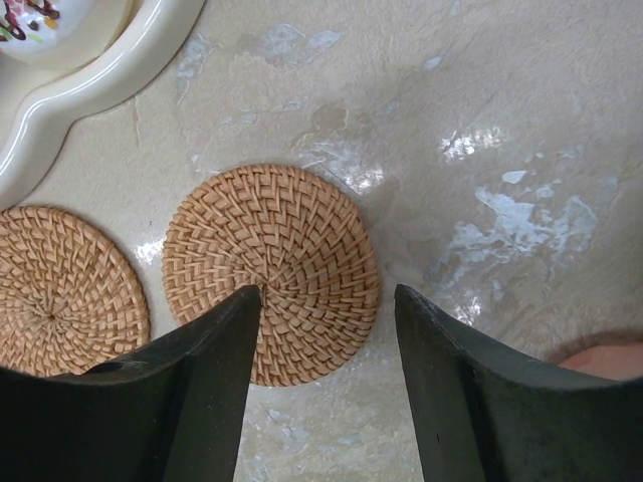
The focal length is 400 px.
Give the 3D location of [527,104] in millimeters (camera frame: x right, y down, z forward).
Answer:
(73, -52, 143)

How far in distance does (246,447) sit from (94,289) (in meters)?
0.107

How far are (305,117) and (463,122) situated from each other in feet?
0.200

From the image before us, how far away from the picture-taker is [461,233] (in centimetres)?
15.7

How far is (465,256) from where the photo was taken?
0.159m

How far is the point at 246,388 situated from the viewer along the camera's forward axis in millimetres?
130

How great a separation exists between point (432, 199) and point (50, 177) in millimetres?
174

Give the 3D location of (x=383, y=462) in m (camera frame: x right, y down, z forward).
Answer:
(0.025, 0.102, 0.186)

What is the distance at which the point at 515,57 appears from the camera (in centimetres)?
14.1

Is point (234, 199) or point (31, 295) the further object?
point (31, 295)

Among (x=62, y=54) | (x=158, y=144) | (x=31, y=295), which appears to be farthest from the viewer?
(x=31, y=295)

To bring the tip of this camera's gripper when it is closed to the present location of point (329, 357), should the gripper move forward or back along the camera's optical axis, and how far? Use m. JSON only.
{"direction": "forward", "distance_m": 0.025}

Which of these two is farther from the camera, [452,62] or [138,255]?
[138,255]

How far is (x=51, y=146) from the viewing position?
17.2cm

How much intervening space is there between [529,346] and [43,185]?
23.0 centimetres

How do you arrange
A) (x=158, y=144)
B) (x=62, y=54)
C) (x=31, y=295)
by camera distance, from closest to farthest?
(x=62, y=54), (x=158, y=144), (x=31, y=295)

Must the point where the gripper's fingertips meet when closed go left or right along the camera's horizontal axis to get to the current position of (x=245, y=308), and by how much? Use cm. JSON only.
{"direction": "left", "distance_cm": 2.5}

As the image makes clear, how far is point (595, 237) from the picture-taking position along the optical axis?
5.87 inches

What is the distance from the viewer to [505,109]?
0.145 m

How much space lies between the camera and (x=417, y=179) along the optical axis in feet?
0.511

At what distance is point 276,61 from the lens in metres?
0.155

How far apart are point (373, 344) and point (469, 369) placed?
10.3 cm

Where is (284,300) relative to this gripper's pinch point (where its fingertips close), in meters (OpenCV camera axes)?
(-0.018, 0.005, 0.021)

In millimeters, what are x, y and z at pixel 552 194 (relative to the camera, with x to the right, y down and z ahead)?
(84, -20, 148)

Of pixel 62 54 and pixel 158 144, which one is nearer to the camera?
pixel 62 54

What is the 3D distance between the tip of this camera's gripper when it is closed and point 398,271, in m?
0.035

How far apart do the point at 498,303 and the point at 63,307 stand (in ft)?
0.662
